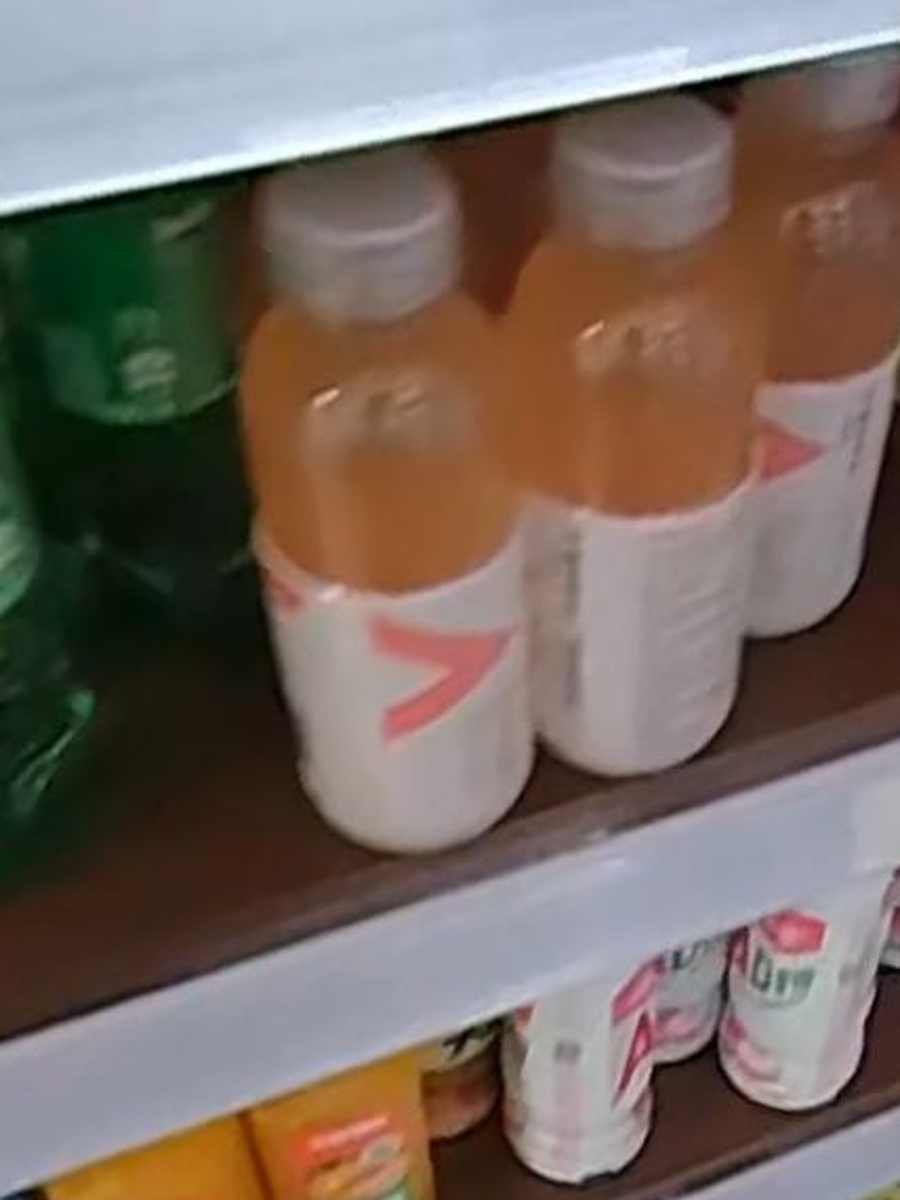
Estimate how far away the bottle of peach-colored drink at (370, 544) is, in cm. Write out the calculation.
Edges: (347, 155), (425, 851)
Actual size: about 17.0 cm
Size in the image = sqrt((425 - 347)^2 + (851 - 155)^2) = 700 px
Focal length: about 1590 px
Distance from the camera = focal length * actual size / size in the image = 1590 * 17.0 / 700 = 38.6 cm
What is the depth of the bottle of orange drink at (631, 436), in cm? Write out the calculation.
Edges: (614, 103), (666, 768)
Actual size: about 17.3 cm
Size in the image = sqrt((666 - 614)^2 + (768 - 103)^2) = 667 px
Distance from the camera = focal length * actual size / size in the image = 1590 * 17.3 / 667 = 41.2 cm
